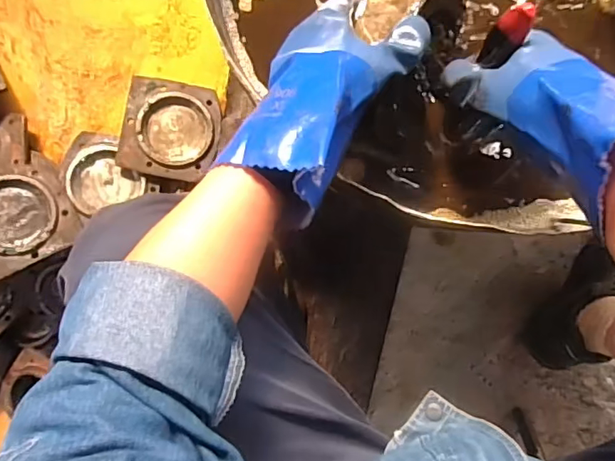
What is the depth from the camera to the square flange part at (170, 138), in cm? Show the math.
Edges: (159, 79), (160, 187)
Actual size parallel to the image plane ≈ 18.1 cm
Size in pixels = sqrt((160 - 159)^2 + (187 - 79)^2) = 108 px
Focal length ≈ 520 px
Distance = focal length * actual size / size in pixels = 520 * 18.1 / 108 = 87.1 cm
